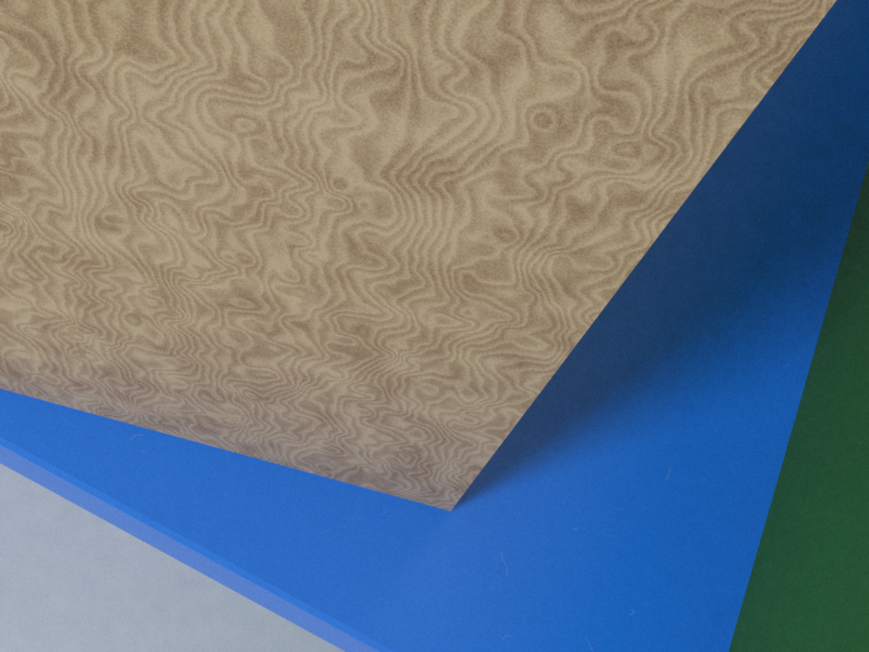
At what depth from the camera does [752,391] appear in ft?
1.48

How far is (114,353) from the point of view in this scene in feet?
1.08

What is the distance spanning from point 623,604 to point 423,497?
0.291 feet

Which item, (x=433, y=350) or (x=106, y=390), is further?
(x=106, y=390)

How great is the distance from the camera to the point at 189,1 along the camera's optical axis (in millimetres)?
193

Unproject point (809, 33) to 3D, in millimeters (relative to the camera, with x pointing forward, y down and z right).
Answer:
(171, -50, 64)

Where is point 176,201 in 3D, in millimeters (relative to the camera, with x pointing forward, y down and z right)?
(250, -31, -64)

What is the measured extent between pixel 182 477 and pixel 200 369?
65 millimetres

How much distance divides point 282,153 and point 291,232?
30mm

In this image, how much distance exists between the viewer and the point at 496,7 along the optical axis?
0.18m

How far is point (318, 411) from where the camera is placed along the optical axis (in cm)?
33.8

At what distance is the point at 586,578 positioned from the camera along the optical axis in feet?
1.29

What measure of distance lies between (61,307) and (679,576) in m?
0.26

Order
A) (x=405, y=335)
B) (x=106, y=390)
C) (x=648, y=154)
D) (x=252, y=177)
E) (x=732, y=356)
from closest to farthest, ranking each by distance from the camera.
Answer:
(x=648, y=154), (x=252, y=177), (x=405, y=335), (x=106, y=390), (x=732, y=356)

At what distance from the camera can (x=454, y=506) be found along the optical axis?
0.39 m

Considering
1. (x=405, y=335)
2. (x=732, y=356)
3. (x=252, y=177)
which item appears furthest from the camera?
(x=732, y=356)

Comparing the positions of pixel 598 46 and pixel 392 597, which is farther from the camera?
pixel 392 597

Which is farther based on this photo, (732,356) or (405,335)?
(732,356)

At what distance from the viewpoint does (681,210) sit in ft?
1.62

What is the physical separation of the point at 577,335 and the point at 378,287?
0.05m

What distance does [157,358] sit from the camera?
328 millimetres

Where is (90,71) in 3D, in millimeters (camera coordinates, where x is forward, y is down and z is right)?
(215, -55, -74)

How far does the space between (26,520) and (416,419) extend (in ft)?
3.01
